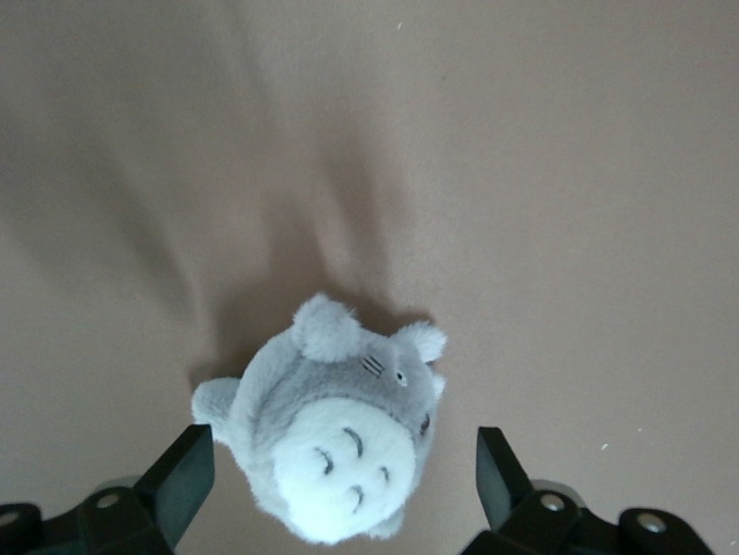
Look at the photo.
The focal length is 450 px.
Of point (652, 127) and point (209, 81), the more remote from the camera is point (652, 127).
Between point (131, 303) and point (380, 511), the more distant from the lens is point (131, 303).
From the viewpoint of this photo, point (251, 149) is 6.9 inches away.
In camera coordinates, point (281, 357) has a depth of 6.6 inches.
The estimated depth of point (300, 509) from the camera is 6.1 inches.
